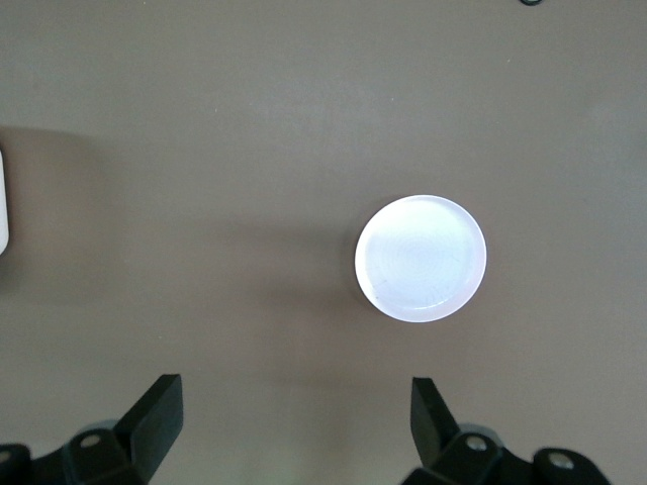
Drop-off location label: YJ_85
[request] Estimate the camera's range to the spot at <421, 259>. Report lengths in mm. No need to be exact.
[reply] Depth: 566mm.
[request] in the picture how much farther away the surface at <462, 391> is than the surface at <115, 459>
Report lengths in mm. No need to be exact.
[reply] Close to 514mm.
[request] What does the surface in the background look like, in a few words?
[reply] Plain, smooth and greyish-brown
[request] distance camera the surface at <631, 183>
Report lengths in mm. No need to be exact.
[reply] About 541mm from the camera.
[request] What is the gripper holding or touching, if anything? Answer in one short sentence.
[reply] The gripper isn't holding or touching anything.
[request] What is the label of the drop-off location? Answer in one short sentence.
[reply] The drop-off location label is YJ_85.
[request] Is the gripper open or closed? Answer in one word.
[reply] Open
